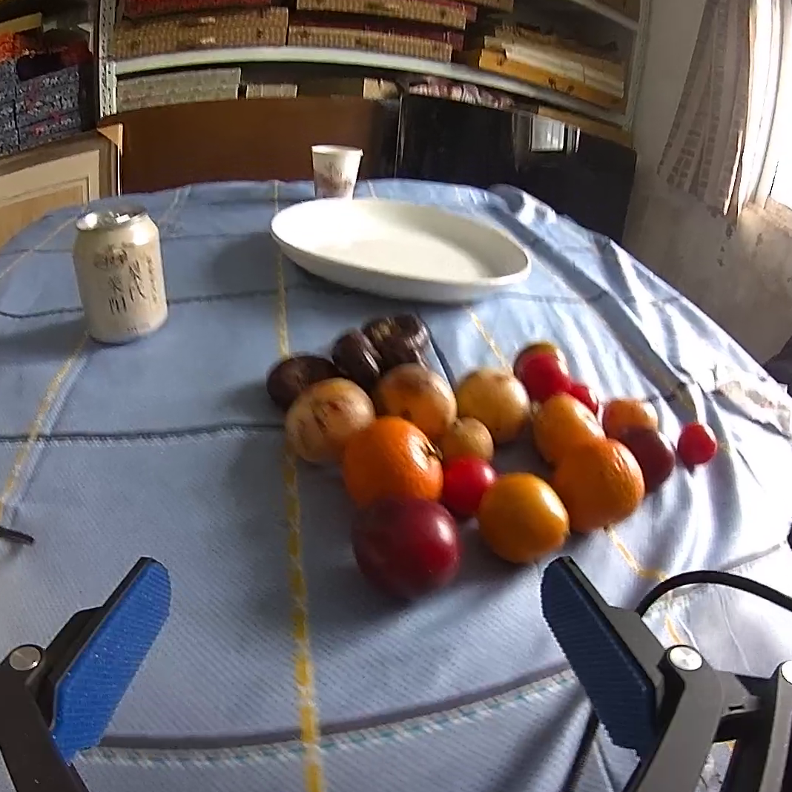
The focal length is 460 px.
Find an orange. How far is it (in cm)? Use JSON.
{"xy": [391, 457], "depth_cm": 18.2}
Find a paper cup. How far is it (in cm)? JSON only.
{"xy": [334, 163], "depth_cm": 55.1}
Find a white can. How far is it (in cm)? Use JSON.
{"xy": [116, 250], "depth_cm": 25.1}
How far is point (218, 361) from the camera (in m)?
0.290
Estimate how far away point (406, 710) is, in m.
0.130
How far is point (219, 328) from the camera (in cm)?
32.1
